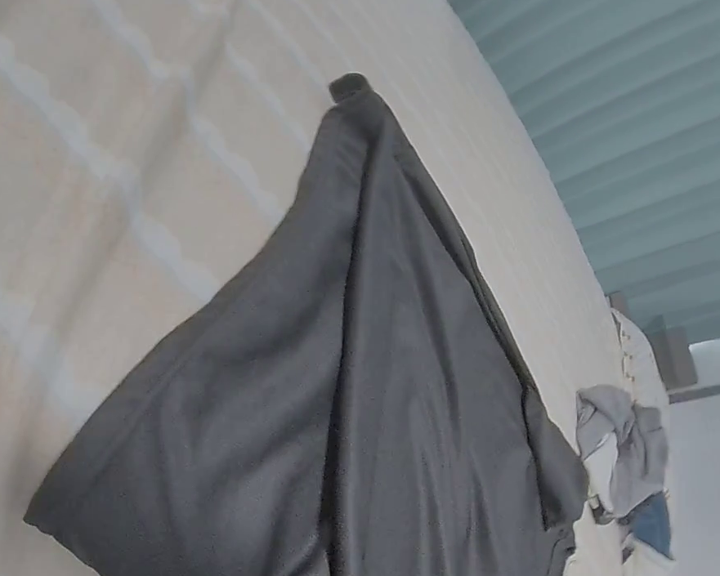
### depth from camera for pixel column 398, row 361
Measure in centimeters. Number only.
27.8

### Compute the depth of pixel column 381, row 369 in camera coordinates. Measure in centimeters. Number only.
25.6

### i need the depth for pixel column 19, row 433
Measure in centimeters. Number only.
10.8

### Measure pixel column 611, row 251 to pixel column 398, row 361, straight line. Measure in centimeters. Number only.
170.4

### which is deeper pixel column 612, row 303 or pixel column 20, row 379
pixel column 612, row 303

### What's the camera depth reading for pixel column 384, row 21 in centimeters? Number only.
56.2

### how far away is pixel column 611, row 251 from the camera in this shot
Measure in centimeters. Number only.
164.4

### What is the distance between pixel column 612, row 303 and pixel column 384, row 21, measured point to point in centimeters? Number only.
163.9

